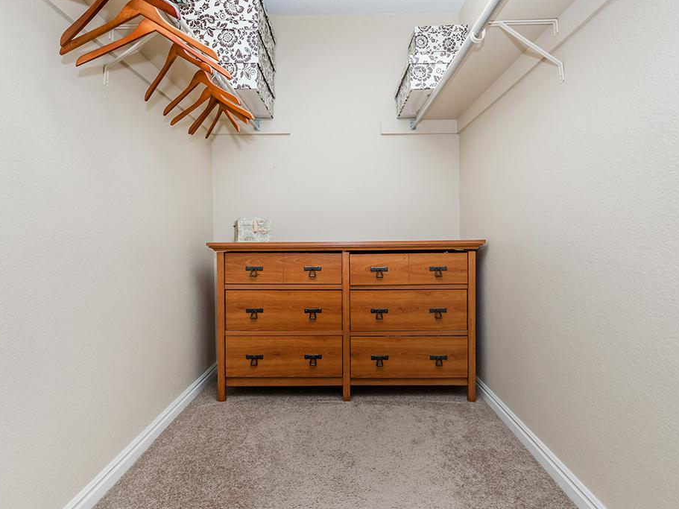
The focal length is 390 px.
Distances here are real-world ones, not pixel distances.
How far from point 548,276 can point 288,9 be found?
2219 mm

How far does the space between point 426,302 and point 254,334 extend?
97cm

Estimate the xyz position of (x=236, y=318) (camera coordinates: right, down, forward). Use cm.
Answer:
(-57, 35, 215)

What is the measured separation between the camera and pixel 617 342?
3.69 ft

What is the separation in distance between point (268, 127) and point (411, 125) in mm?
948

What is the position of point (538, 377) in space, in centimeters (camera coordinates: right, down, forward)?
(81, 50, 159)

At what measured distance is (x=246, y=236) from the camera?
2362 mm

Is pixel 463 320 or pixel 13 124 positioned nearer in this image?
pixel 13 124

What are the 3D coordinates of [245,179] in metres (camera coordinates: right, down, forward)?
(-0.63, -0.50, 2.59)

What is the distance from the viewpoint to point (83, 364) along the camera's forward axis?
127 cm

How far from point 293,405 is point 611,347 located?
1.53m

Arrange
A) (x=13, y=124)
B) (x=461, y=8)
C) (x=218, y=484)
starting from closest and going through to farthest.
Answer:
(x=13, y=124) → (x=218, y=484) → (x=461, y=8)

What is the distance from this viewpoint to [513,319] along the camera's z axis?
184cm

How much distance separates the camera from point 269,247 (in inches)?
83.4

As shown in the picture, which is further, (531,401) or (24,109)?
(531,401)

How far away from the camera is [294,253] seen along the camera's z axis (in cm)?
215

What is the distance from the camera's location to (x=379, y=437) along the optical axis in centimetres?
177

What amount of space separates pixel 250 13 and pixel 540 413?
7.40 feet

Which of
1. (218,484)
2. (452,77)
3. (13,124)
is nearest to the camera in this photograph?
(13,124)

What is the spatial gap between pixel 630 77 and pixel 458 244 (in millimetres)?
1129

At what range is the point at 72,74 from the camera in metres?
1.22

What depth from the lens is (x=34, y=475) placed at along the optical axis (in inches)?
42.1

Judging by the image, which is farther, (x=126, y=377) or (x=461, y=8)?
(x=461, y=8)
